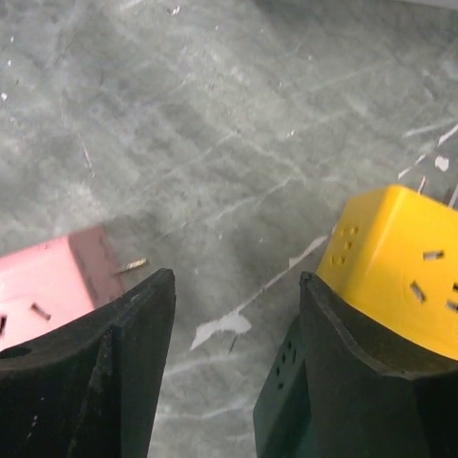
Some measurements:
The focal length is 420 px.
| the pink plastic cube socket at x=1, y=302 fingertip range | 8.1 cm |
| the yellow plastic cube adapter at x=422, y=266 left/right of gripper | right |
